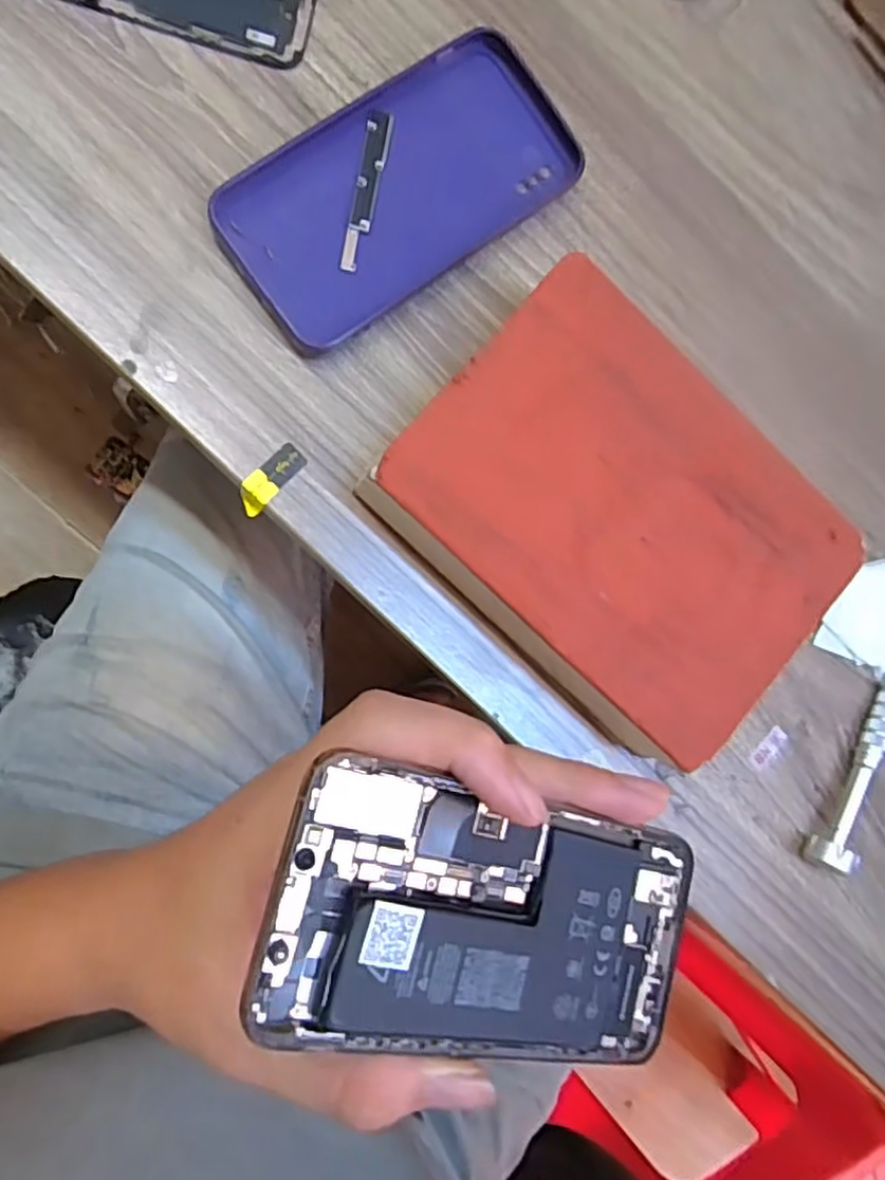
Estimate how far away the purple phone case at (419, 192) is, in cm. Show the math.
Opposite edges: (251, 289), (542, 90)
True span across the line of sight: about 14.0 cm
Span in pixels = sqrt((542 - 251)^2 + (289 - 90)^2) = 353 px
Focal length: about 720 px
Distance = focal length * true span / span in pixels = 720 * 14.0 / 353 = 28.6 cm
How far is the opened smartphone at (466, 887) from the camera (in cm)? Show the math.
Opposite edges: (271, 890), (669, 989)
True span across the line of sight: about 11.3 cm
Span in pixels = sqrt((669 - 271)^2 + (989 - 890)^2) = 410 px
Distance = focal length * true span / span in pixels = 720 * 11.3 / 410 = 19.8 cm
